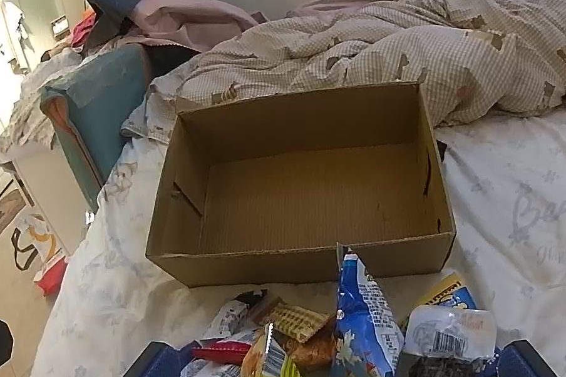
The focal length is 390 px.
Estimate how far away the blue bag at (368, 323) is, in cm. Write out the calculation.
Actual size ≈ 4.3 cm
Opposite edges: (335, 321), (398, 326)
Size in pixels = √((398 - 335)² + (326 - 321)²) = 63 px
Distance from the camera = focal length · actual size / size in pixels = 390 · 4.3 / 63 = 26.6 cm
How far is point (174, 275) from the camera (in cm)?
37.0
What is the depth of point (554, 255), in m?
0.356
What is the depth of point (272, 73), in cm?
76.5
